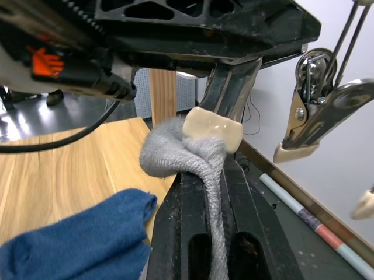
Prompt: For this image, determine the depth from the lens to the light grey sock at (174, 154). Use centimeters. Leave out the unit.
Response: 7.9

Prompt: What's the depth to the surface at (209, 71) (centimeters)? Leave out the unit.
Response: 10.0

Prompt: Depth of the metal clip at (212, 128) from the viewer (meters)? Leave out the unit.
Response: 0.086

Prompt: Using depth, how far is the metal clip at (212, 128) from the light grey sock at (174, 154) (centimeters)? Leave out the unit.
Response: 1.8

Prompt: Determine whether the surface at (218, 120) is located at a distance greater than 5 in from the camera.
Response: no

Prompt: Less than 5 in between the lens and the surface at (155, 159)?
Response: yes

